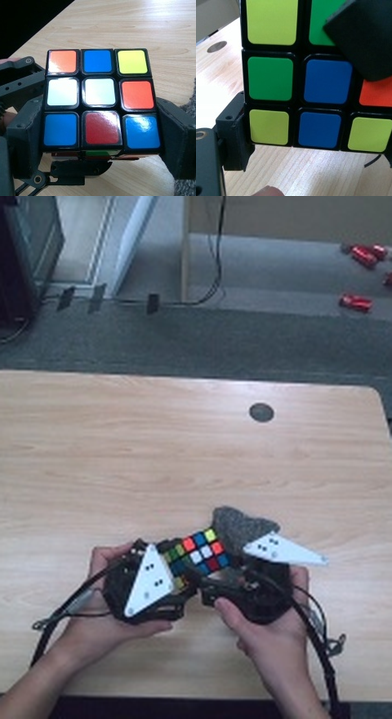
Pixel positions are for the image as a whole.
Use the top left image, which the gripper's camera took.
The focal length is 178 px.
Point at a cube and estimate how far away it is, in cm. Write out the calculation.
Position in the image: (99, 98)
Edges: (43, 104), (155, 104)
Size in pixels = 155 - 43 = 112 px
Physical size ≈ 5.5 cm
Distance = focal length · physical size / size in pixels = 178 · 5.5 / 112 = 8.7 cm
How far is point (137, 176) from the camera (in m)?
0.173
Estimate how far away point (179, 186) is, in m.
0.131
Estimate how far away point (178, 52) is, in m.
0.260
